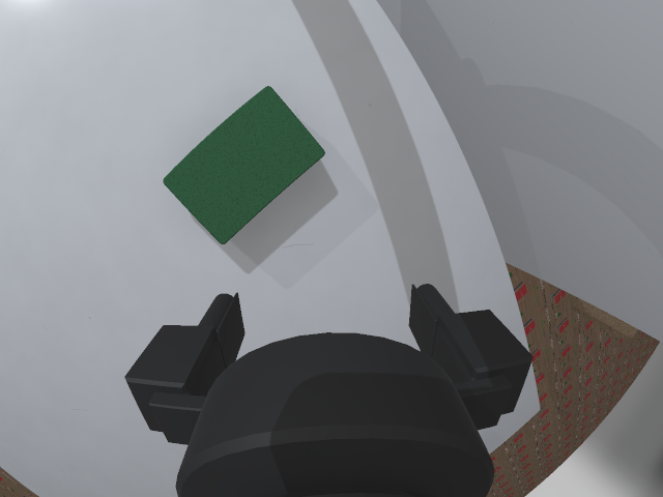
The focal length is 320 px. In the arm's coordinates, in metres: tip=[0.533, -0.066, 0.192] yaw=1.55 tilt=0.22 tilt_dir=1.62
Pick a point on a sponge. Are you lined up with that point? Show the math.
Sponge: at (243, 165)
Spot straight below the gripper: (283, 231)
Offset right in the image ≈ -0.031 m
Offset up in the image ≈ 0.062 m
Image right, in the arm's axes = (cos(yaw), sin(yaw)) = (cos(1.55), sin(1.55)) = (0.021, 1.000)
Image up, in the arm's axes = (-sin(yaw), cos(yaw)) = (-1.000, 0.021)
Move = offset right × image right + offset up × image up = -0.031 × (0.021, 1.000) + 0.062 × (-1.000, 0.021) = (-0.063, -0.030) m
Goal = tip + move = (0.533, -0.066) + (-0.063, -0.030) = (0.470, -0.096) m
Length of the move = √((-0.063)² + (-0.030)²) = 0.070 m
Lined up (within 0.02 m)? 0.070 ≥ 0.02, so no
